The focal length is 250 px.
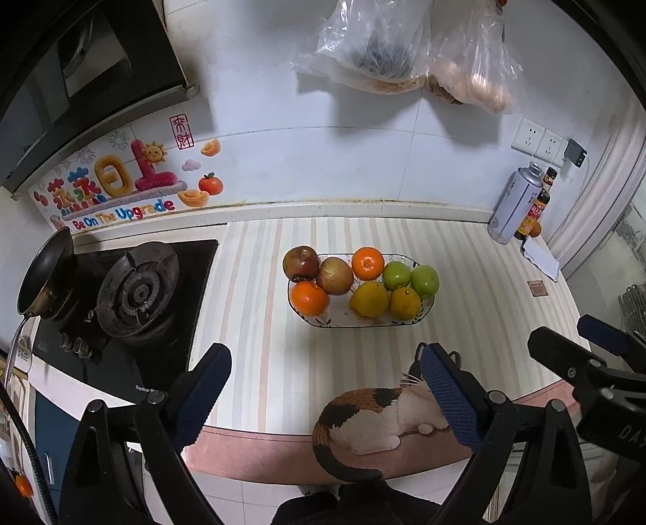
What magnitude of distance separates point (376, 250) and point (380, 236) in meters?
0.123

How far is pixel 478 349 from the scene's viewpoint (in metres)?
0.406

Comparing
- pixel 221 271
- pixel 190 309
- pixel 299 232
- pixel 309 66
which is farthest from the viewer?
pixel 299 232

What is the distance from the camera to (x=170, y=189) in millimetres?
506

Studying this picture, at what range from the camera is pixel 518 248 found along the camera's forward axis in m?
0.564

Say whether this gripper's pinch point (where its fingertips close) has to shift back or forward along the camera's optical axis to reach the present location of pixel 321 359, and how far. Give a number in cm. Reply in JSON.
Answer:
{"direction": "forward", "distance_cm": 27.7}

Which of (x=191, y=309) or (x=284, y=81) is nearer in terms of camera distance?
(x=284, y=81)

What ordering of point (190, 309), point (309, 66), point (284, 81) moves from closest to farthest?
point (309, 66), point (284, 81), point (190, 309)

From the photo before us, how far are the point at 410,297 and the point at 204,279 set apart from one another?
0.420 metres

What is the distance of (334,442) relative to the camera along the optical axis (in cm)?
32.5

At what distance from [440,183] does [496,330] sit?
36.7 centimetres

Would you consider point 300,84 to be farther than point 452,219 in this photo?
No

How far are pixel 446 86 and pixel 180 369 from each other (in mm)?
684

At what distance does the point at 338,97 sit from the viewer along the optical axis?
1.203 feet

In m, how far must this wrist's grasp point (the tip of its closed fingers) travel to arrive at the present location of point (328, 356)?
0.299

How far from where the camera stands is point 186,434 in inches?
2.49

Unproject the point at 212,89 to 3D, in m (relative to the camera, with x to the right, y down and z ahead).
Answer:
(-0.207, -0.340, 0.326)

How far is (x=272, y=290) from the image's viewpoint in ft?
1.592

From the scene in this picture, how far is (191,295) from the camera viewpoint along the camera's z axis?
47.1 centimetres

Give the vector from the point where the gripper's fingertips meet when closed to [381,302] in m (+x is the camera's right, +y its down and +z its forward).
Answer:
(0.095, 0.012, 0.277)

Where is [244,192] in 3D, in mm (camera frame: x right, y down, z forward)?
(-192, -196, 544)

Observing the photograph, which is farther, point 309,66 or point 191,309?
point 191,309

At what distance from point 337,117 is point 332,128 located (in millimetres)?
27

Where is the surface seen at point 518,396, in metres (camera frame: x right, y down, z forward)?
(0.388, 0.245, 0.338)

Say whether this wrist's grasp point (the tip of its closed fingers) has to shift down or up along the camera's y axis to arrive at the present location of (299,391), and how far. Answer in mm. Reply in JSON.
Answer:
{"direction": "down", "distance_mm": 158}

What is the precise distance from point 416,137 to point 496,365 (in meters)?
0.492

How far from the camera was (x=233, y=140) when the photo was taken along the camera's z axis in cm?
42.8
